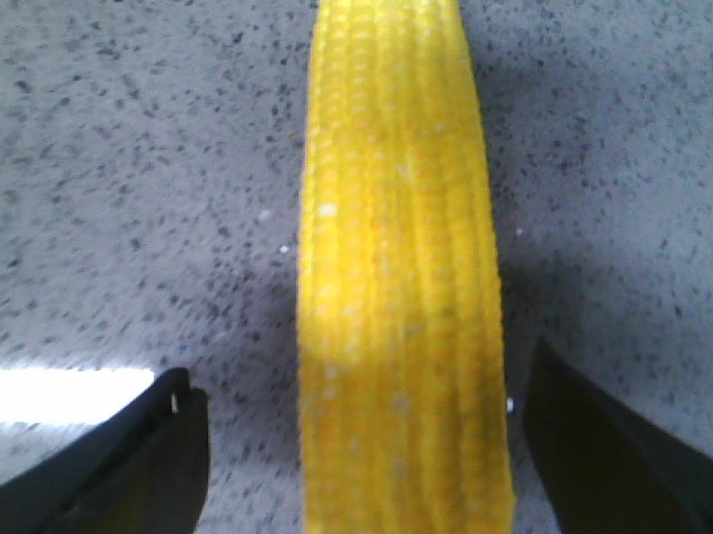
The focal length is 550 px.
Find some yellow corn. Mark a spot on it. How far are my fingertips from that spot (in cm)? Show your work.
Where the fingertips would meet: at (367, 404), depth ~ 11.7 cm
Yellow corn: at (402, 389), depth ~ 11.7 cm
Ahead = object depth - fingertip depth = 11.7 - 11.7 = 0.0 cm
Right of the fingertips ~ 0.8 cm
Down from the fingertips ~ -0.3 cm
Distance = sqrt(ahead**2 + right**2 + down**2) = sqrt(0.0**2 + 0.8**2 + (-0.3)**2) = 0.9 cm
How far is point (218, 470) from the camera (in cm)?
15.9
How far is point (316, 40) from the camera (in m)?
0.14
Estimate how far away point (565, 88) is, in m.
0.17
